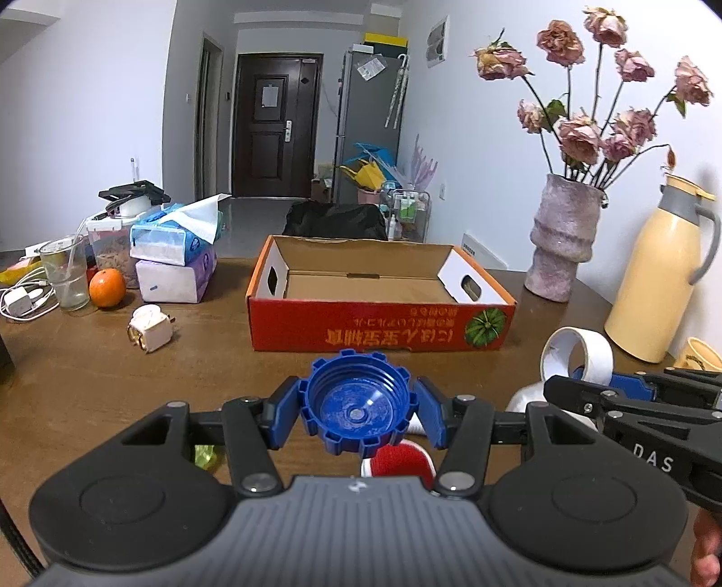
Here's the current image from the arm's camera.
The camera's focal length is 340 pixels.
Is the vase at (564, 249) more than 100 centimeters from where the picture was taken?
=> No.
What's the depth to the red cardboard box at (361, 334)?
=> 39.0 centimeters.
Camera distance of the plug at (149, 328)?
=> 34.6 centimeters.
distance camera the blue ribbed cap at (357, 402)
=> 15.2 centimeters.
Less than 40 centimeters from the camera: is that where pixel (571, 308) is?
=> No.
